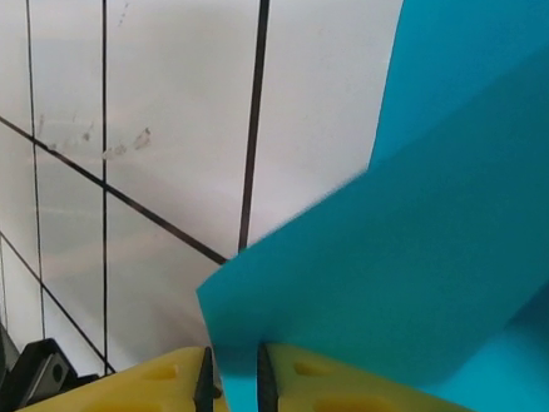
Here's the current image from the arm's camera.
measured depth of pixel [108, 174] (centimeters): 22.3
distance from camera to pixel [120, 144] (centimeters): 20.9
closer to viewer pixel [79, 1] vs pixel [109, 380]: pixel [109, 380]
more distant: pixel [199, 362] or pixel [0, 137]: pixel [0, 137]
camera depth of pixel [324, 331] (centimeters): 8.6
